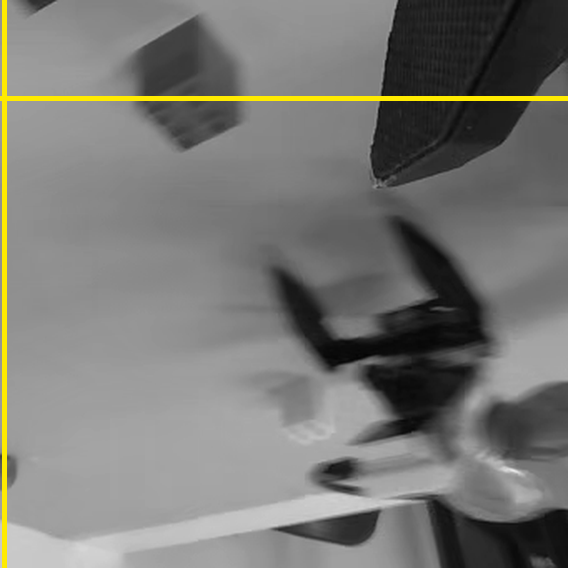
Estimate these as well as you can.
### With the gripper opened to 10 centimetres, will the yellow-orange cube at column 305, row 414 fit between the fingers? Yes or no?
Yes.

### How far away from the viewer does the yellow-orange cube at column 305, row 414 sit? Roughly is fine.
50 centimetres.

